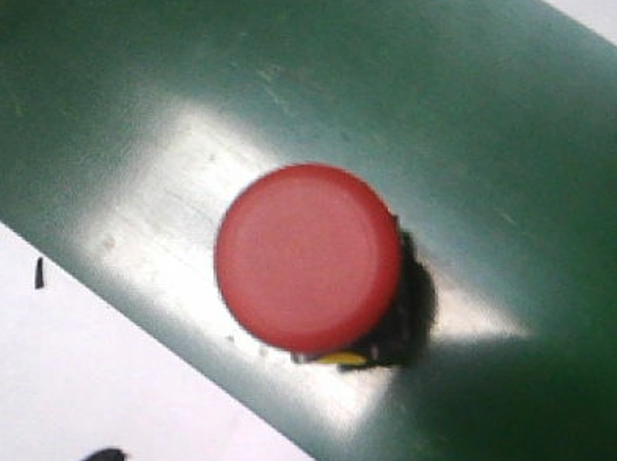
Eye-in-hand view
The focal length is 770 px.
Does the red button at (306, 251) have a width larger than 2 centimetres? yes
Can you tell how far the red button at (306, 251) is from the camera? Depth: 0.149 metres.
